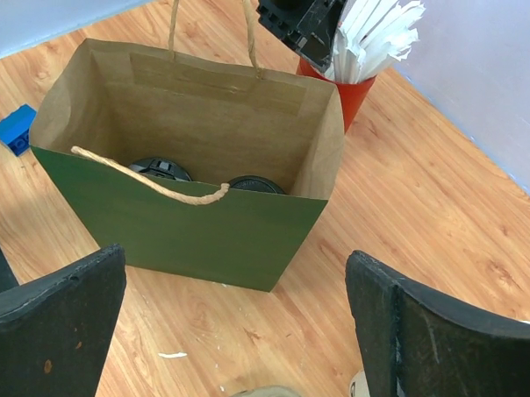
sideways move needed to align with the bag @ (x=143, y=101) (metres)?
left 0.096 m
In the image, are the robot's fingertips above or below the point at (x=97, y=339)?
above
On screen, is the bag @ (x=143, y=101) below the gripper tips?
no
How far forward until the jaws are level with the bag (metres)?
approx. 0.226 m
